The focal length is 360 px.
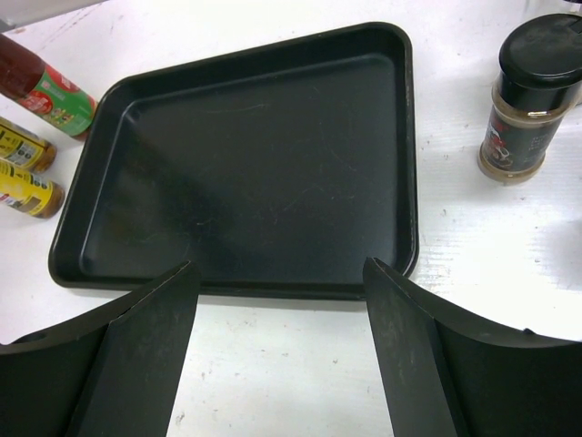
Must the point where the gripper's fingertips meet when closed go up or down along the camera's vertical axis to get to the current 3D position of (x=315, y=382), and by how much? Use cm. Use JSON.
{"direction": "down", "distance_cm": 9.1}

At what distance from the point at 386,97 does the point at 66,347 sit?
29.9cm

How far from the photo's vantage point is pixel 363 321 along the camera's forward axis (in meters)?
0.25

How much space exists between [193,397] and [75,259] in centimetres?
19.3

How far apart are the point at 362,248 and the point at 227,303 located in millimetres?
116

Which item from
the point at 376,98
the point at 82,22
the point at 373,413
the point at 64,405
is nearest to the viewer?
the point at 64,405

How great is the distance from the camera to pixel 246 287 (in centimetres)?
27.9

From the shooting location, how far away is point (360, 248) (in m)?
0.27

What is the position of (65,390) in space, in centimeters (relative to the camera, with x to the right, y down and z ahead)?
(-4.0, 3.0, 6.3)

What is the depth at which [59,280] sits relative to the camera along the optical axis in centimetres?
33.2

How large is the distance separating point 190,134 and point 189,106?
0.04m

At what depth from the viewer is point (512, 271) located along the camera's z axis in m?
0.23

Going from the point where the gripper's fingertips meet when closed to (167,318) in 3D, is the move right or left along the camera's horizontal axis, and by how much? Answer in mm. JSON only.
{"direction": "left", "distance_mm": 34}

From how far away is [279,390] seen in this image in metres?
0.25

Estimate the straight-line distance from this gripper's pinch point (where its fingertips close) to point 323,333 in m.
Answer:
0.12

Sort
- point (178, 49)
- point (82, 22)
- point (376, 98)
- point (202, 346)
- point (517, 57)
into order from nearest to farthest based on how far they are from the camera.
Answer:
1. point (517, 57)
2. point (202, 346)
3. point (376, 98)
4. point (178, 49)
5. point (82, 22)

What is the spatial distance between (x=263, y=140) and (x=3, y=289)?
0.33 metres

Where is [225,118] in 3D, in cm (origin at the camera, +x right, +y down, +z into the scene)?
(-6.8, -10.4, 36.2)

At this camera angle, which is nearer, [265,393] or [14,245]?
[265,393]

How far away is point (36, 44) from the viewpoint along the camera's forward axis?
56.6 centimetres

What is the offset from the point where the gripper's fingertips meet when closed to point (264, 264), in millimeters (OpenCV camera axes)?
(-18, 15, 140)

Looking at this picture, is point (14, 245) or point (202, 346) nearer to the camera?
point (202, 346)

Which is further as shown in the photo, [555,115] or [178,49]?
[178,49]

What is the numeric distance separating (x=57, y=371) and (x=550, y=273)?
0.26m

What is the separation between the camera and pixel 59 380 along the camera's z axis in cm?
6.1

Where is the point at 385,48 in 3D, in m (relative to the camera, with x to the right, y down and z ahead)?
(0.082, -0.153, 0.314)

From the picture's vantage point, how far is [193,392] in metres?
0.27
